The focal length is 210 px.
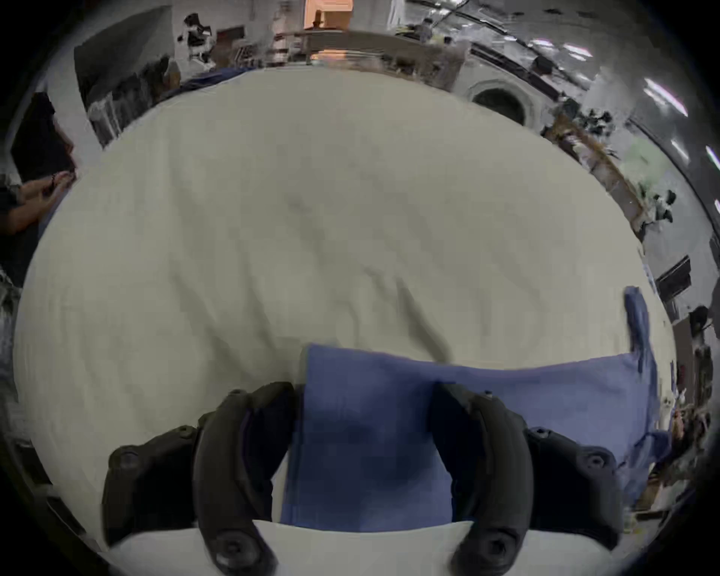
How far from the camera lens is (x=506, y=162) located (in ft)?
0.670

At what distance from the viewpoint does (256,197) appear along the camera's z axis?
0.121 m

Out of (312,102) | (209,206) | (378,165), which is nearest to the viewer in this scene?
(209,206)

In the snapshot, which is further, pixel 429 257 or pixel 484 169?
pixel 484 169

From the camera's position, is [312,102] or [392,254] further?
[312,102]

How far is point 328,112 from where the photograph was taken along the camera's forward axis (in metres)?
0.184

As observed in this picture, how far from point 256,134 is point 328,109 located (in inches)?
3.70

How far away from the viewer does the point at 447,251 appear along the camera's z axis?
0.125 m

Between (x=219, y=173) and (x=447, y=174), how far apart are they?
7.45 inches

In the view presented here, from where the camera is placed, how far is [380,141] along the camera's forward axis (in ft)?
0.546

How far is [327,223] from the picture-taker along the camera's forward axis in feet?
0.389

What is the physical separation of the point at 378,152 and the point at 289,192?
0.088 metres

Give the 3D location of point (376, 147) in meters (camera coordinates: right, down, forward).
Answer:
(0.014, -0.122, 0.160)

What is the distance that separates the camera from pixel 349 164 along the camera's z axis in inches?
5.67

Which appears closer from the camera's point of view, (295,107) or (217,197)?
(217,197)

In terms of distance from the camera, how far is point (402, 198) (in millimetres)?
136

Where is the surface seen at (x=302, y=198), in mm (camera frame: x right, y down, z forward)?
(-36, -57, 124)

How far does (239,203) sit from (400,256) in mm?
108

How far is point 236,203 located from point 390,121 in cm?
19.0

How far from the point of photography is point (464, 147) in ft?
0.633

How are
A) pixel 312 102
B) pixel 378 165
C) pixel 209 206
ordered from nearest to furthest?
1. pixel 209 206
2. pixel 378 165
3. pixel 312 102

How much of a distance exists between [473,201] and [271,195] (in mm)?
152

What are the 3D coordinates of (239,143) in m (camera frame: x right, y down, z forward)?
(-0.111, -0.133, 0.145)
